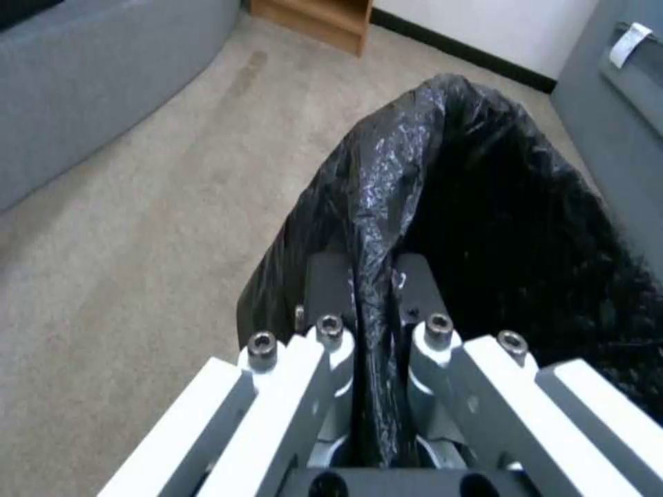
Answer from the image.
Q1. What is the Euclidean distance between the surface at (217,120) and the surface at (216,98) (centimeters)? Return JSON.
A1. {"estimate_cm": 7.5}

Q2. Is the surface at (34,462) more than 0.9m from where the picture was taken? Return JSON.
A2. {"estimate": false}

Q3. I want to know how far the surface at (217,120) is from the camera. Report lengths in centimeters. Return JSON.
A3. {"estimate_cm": 75.8}

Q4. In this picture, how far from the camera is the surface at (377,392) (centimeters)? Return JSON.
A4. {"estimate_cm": 9.4}

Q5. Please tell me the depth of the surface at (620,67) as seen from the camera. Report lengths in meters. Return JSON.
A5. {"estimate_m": 1.027}

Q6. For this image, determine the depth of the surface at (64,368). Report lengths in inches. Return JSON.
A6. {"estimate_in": 15.8}

